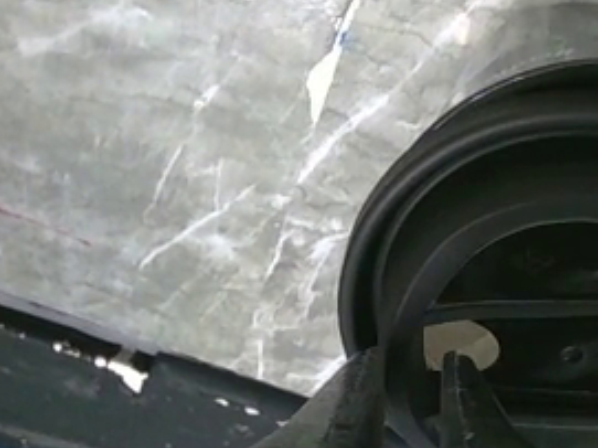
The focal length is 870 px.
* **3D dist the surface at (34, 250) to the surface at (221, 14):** 109mm
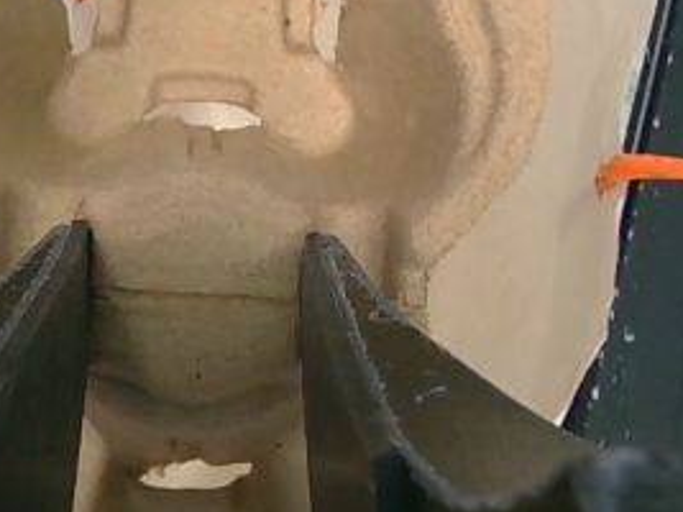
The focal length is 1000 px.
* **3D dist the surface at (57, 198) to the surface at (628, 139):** 421mm
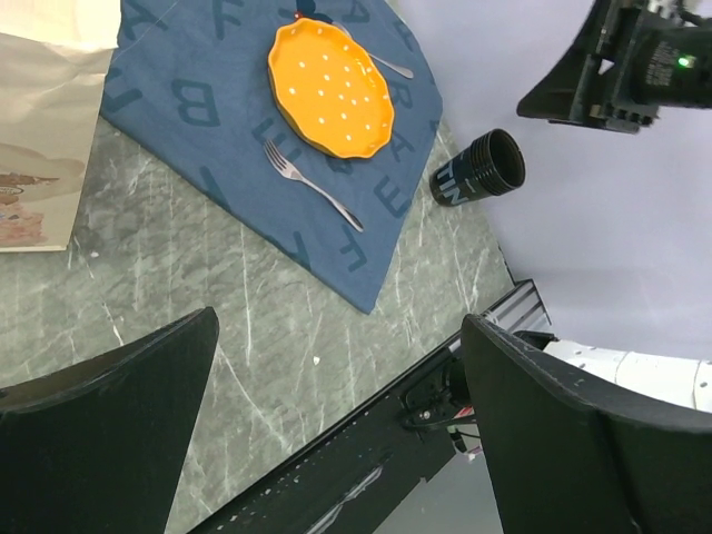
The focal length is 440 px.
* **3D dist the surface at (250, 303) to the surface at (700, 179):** 596mm
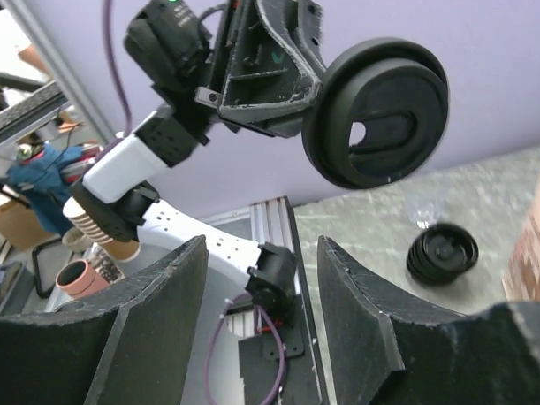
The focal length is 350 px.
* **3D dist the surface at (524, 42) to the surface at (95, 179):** 803mm
